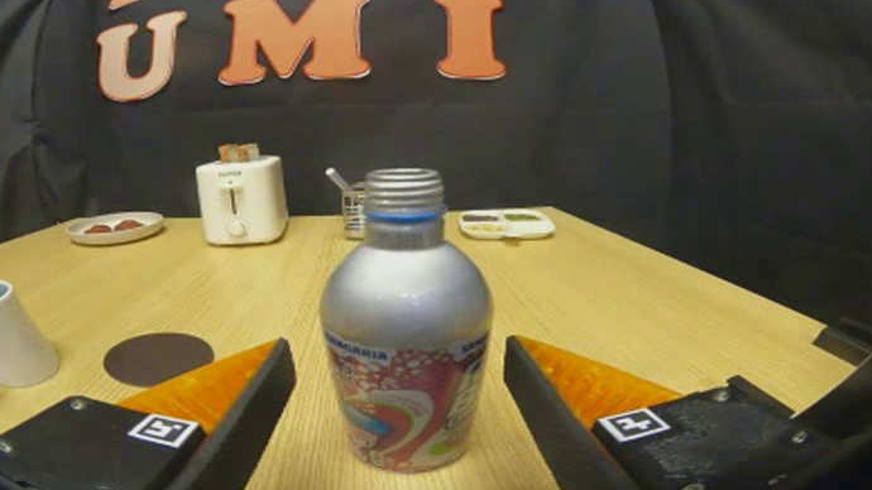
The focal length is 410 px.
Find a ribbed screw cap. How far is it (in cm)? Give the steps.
Pixel: (405, 191)
Edges: (367, 193), (442, 193)
Apparent size = 442 - 367 = 75 px
True size ~ 2.8 cm
Distance from the camera = focal length * true size / apparent size = 410 * 2.8 / 75 = 15.3 cm
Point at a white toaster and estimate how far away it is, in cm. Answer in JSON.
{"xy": [242, 198], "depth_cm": 68.0}
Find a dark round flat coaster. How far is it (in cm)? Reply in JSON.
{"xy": [158, 358], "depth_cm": 28.7}
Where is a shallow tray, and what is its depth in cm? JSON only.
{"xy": [506, 224], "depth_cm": 71.4}
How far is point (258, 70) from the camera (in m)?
0.958
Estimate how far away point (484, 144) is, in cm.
95.4
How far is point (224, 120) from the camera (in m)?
0.978
